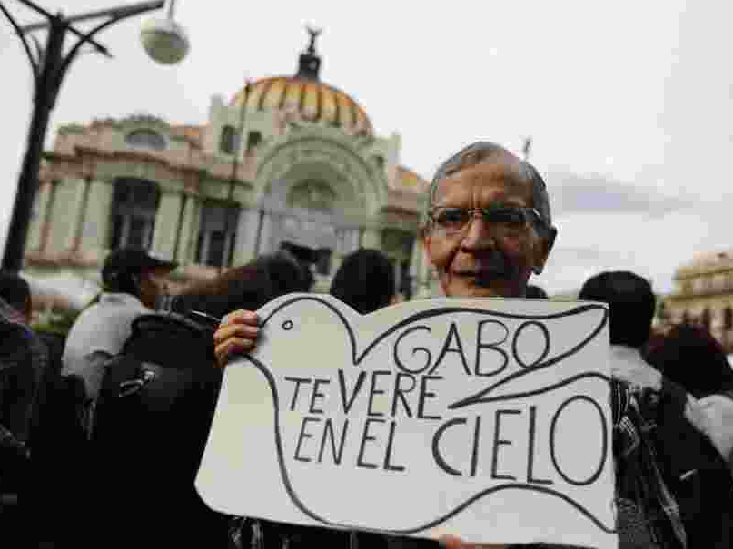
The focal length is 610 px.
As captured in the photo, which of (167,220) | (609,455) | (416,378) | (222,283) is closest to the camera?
(609,455)

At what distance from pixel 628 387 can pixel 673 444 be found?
763 mm

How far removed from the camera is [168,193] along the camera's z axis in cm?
3003

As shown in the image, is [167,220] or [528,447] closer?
[528,447]

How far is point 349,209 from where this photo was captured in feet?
104

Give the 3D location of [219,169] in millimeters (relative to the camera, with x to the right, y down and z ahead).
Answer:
(-7375, -5277, 30851)

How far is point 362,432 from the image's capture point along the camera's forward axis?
44.5 inches

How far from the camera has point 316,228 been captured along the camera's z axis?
31106mm

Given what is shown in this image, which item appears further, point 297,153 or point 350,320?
point 297,153

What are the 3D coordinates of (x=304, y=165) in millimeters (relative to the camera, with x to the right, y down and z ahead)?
(-3069, -5415, 30556)

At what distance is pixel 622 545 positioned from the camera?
3.57ft

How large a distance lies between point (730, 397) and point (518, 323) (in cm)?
249

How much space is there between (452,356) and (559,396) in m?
0.21

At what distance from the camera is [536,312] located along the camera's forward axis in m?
1.12

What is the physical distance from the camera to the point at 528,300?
114cm

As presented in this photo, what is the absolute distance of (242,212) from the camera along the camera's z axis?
30.8m

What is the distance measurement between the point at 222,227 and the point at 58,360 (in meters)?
29.6

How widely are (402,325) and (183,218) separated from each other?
100 ft

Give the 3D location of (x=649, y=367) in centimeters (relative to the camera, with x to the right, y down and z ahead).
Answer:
(105, 35, 225)

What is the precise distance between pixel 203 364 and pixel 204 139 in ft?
121

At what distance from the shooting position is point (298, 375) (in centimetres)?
123

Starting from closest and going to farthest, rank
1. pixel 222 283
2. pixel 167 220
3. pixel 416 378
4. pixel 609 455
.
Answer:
pixel 609 455
pixel 416 378
pixel 222 283
pixel 167 220
